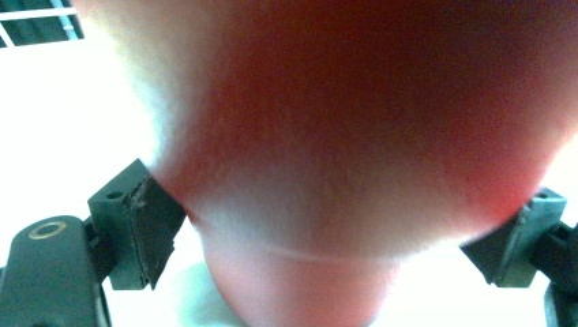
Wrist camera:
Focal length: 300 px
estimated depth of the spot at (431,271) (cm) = 12.6
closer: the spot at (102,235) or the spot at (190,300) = spot at (102,235)
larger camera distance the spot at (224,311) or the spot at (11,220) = spot at (11,220)
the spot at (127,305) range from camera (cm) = 10.3
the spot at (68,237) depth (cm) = 6.1
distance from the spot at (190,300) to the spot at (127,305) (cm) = 2.1
